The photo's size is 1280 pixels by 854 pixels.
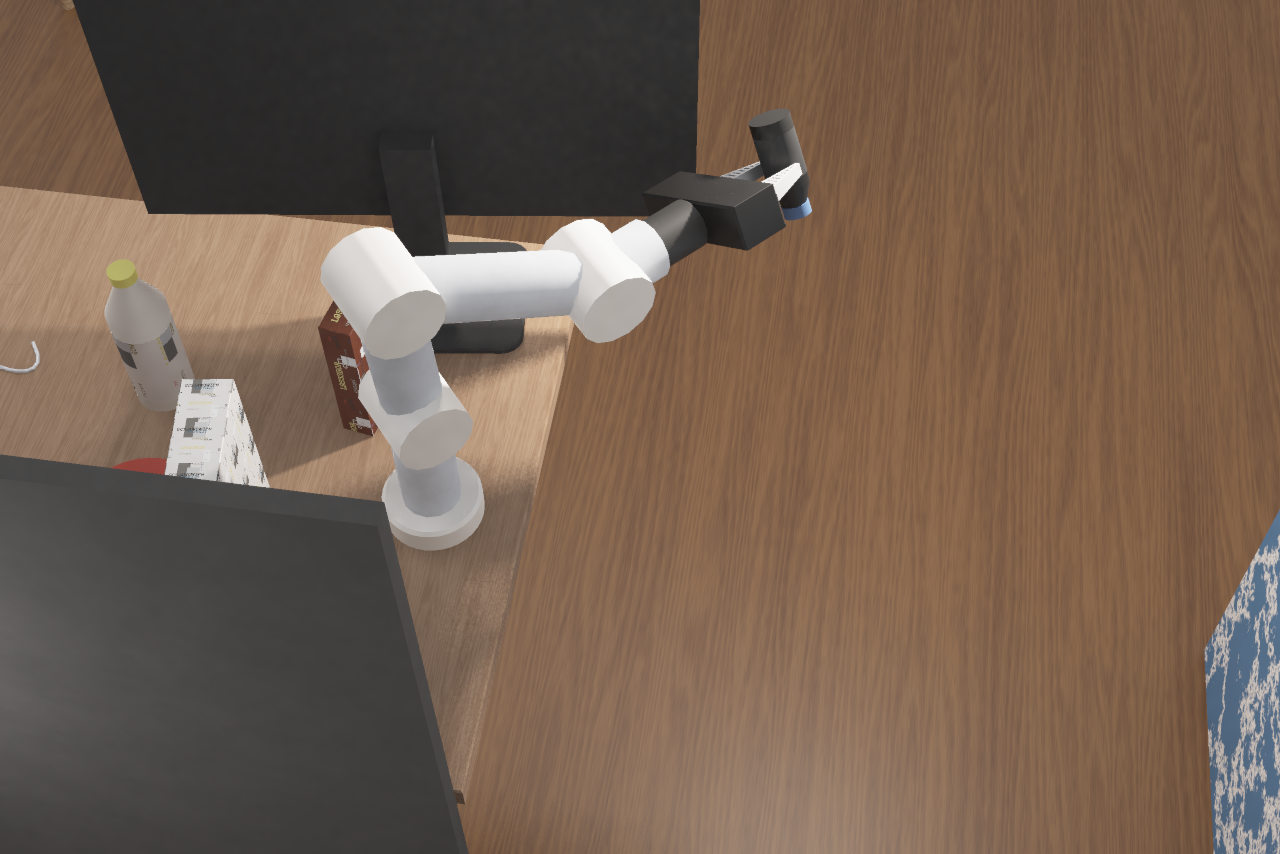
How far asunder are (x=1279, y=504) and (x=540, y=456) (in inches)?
62.40

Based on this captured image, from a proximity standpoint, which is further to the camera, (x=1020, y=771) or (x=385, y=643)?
(x=1020, y=771)

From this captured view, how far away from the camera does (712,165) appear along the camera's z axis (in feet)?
11.226

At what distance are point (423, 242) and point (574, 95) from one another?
0.881 ft

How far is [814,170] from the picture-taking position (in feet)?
11.189

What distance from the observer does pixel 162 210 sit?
75.74 inches

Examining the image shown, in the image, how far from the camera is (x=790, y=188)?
69.49 inches

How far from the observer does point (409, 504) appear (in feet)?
5.962

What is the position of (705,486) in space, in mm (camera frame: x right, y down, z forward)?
(114, 104, 2966)

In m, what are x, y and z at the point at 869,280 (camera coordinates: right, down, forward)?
(0.437, -0.279, 3.239)

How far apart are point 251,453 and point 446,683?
1.049 feet

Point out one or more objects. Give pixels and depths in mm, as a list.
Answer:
- monitor [402, 111]: 1794 mm

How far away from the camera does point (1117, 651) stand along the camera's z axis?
276.8cm

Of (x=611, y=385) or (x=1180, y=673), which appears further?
(x=611, y=385)

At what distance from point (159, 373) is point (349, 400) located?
218 mm

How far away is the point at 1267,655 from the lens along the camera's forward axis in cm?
240.1

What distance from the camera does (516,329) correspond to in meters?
2.005
